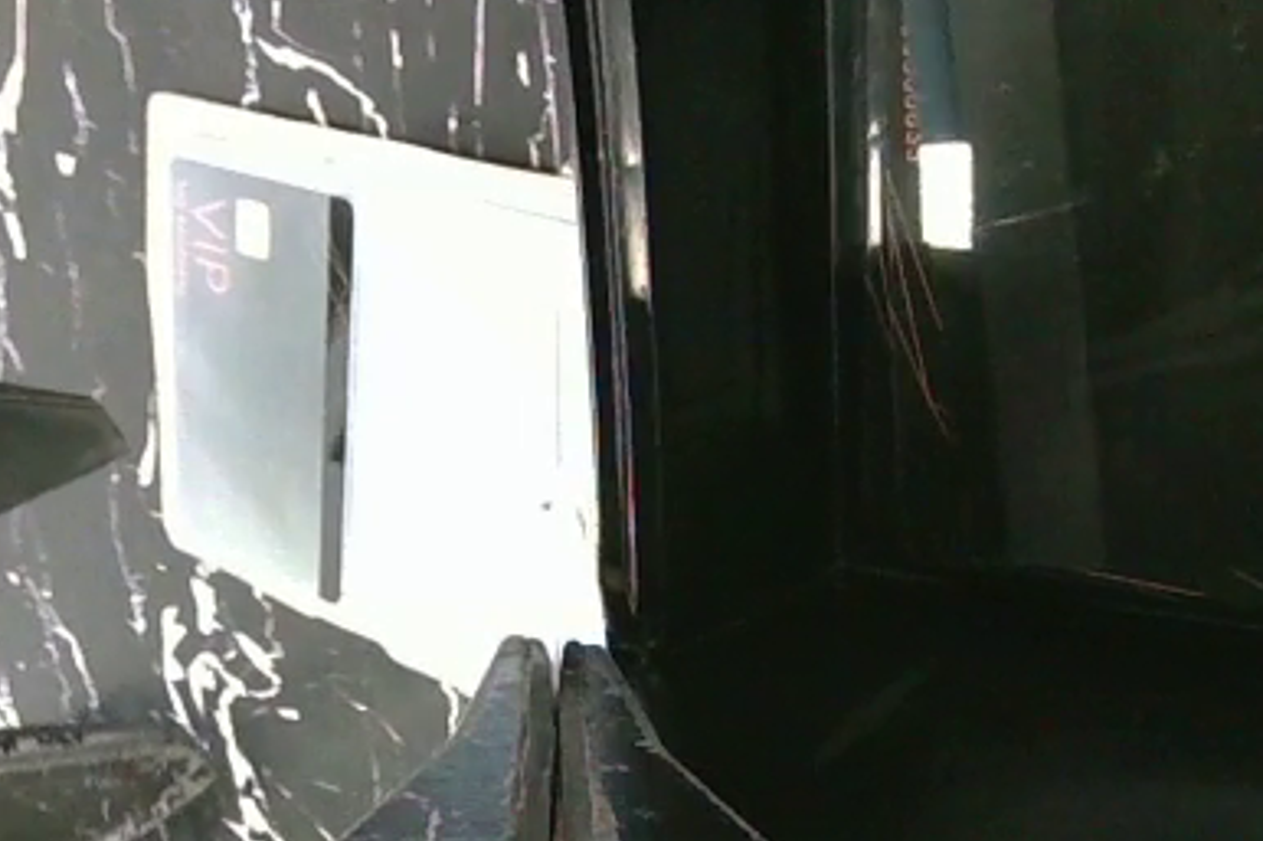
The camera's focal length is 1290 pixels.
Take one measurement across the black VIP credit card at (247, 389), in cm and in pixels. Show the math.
True span ~ 9.0 cm
Endpoints: (242, 574), (253, 175)
Span in pixels = sqrt((253 - 242)**2 + (574 - 175)**2) = 399 px
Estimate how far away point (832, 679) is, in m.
0.162
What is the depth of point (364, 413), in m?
0.252
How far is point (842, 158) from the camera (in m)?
0.179
